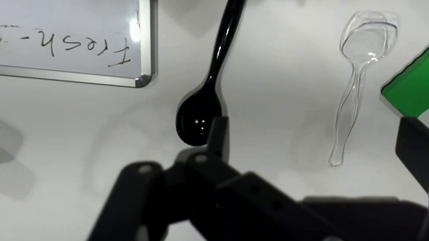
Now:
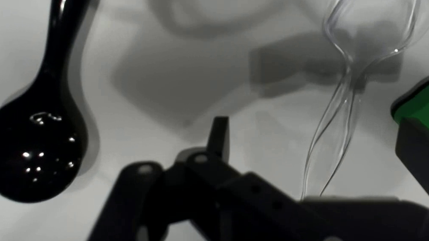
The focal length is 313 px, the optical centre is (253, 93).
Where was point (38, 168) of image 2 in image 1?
[202, 128]
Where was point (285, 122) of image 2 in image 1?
[323, 99]
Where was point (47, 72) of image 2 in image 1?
[210, 80]
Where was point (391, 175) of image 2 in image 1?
[385, 128]
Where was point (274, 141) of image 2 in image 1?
[317, 111]
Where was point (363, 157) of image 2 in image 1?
[367, 117]
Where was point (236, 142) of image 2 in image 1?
[296, 112]
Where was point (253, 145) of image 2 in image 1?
[306, 113]
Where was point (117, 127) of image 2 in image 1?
[235, 106]
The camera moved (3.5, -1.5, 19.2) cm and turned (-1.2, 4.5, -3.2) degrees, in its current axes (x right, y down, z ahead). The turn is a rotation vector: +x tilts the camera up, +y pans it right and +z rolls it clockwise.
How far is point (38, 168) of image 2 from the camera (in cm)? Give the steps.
In image 1: (202, 128)
Lens distortion: small
With the camera's turn undone = (202, 128) rotated by (1.2, -4.5, 3.2) degrees = (175, 118)
Disparity in x = 175 - 38 = 137 px
Pixels from centre = 175 - 253 = -78 px
Depth = (focal length * move right - pixels from centre * move ahead) / disparity = (313 * 3.5 - (-78) * 19.2) / 137 = (1095.5 - (-1497.6)) / 137 = 2593.1 / 137 = 18.9 cm
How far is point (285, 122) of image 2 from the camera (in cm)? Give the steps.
In image 1: (323, 99)
Lens distortion: small
With the camera's turn undone = (323, 99) rotated by (1.2, -4.5, 3.2) degrees = (297, 96)
Disparity in y = 96 - 122 = -26 px
Pixels from centre = 96 - 93 = 3 px
Depth = (focal length * move down - pixels from centre * move ahead) / disparity = (313 * (-1.5) - 3 * 19.2) / (-26) = (-469.5 - 57.6) / (-26) = -527.1 / (-26) = 20.3 cm
